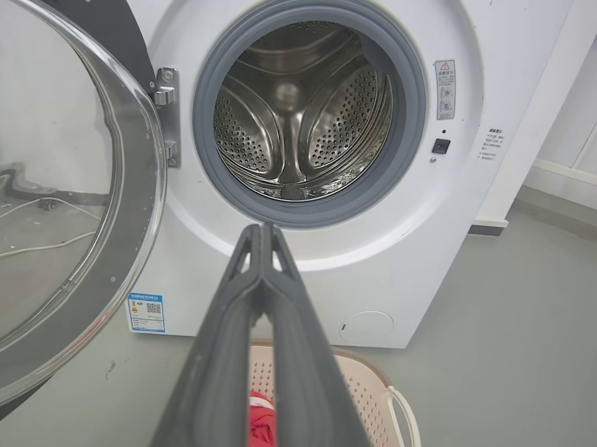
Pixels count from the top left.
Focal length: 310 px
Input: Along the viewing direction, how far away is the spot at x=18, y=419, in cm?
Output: 46.3 centimeters.
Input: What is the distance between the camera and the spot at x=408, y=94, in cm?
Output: 44.4 centimeters.
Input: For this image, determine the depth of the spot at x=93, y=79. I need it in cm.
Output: 25.0 centimeters.
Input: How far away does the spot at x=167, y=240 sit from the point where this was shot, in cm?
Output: 50.7 centimeters.
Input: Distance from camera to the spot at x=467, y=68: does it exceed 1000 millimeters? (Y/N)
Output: N.
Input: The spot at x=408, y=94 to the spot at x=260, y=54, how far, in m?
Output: 0.414 meters.
